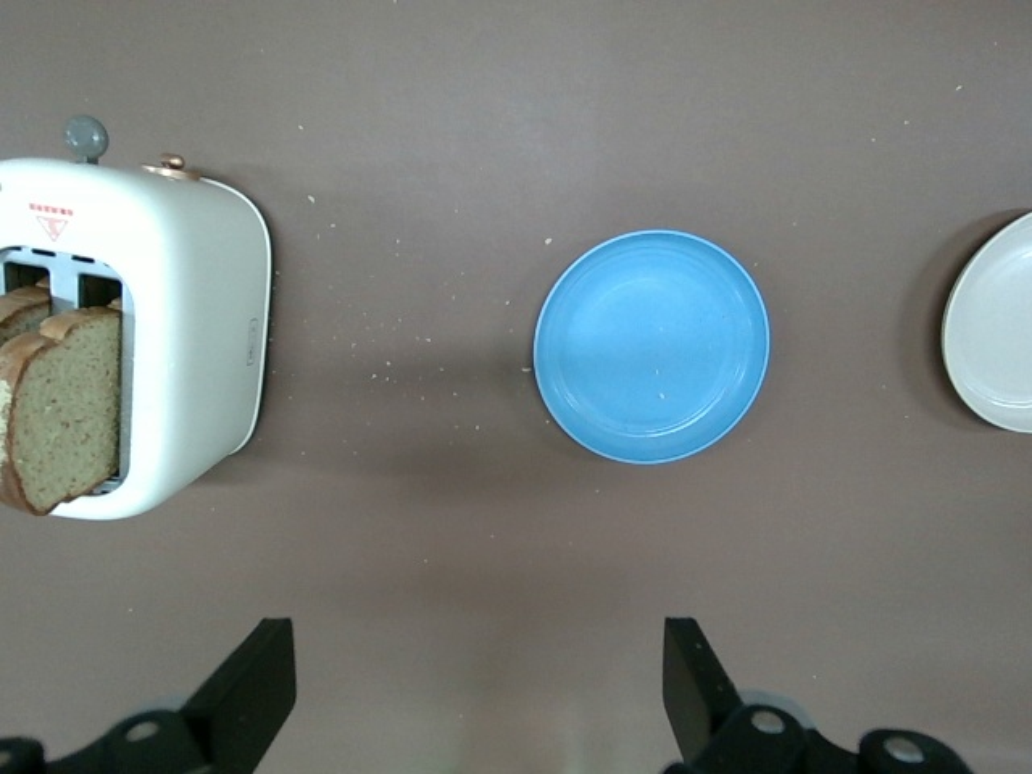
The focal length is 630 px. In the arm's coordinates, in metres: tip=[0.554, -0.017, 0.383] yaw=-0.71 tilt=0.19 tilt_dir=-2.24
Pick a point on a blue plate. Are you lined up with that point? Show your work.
Blue plate: pixel (653, 331)
Going straight down, the gripper lands at: (504, 341)
Error right in the image ≈ 0.129 m
Error up in the image ≈ 0.007 m
Image right, in the arm's axes = (cos(yaw), sin(yaw)) = (cos(-0.71), sin(-0.71)) = (0.758, -0.652)
Image up, in the arm's axes = (-sin(yaw), cos(yaw)) = (0.652, 0.758)
Move = error right × image right + error up × image up = 0.129 × (0.758, -0.652) + 0.007 × (0.652, 0.758) = (0.102, -0.079) m
Goal = tip + move = (0.554, -0.017) + (0.102, -0.079) = (0.656, -0.096) m
Length of the move = √(0.102² + (-0.079)²) = 0.129 m
Lined up (within 0.02 m)? 0.129 ≥ 0.02, so no
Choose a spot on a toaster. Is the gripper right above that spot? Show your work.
Toaster: pixel (158, 237)
Going straight down, the gripper lands at: (504, 341)
Error right in the image ≈ -0.199 m
Error up in the image ≈ 0.097 m
Image right, in the arm's axes = (cos(yaw), sin(yaw)) = (cos(-0.71), sin(-0.71)) = (0.758, -0.652)
Image up, in the arm's axes = (-sin(yaw), cos(yaw)) = (0.652, 0.758)
Move = error right × image right + error up × image up = -0.199 × (0.758, -0.652) + 0.097 × (0.652, 0.758) = (-0.088, 0.203) m
Goal = tip + move = (0.554, -0.017) + (-0.088, 0.203) = (0.466, 0.186) m
Length of the move = √((-0.088)² + 0.203²) = 0.221 m
Lined up (within 0.02 m)? 0.221 ≥ 0.02, so no
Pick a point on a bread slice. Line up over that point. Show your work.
Bread slice: pixel (62, 370)
Going straight down, the gripper lands at: (504, 341)
Error right in the image ≈ -0.240 m
Error up in the image ≈ 0.028 m (measured parallel to the ground, though from here the point appears below the landing spot)
Image right, in the arm's axes = (cos(yaw), sin(yaw)) = (cos(-0.71), sin(-0.71)) = (0.758, -0.652)
Image up, in the arm's axes = (-sin(yaw), cos(yaw)) = (0.652, 0.758)
Move = error right × image right + error up × image up = -0.240 × (0.758, -0.652) + 0.028 × (0.652, 0.758) = (-0.164, 0.178) m
Goal = tip + move = (0.554, -0.017) + (-0.164, 0.178) = (0.390, 0.161) m
Length of the move = √((-0.164)² + 0.178²) = 0.242 m
Lined up before moving (within 0.02 m)? 0.242 ≥ 0.02, so no
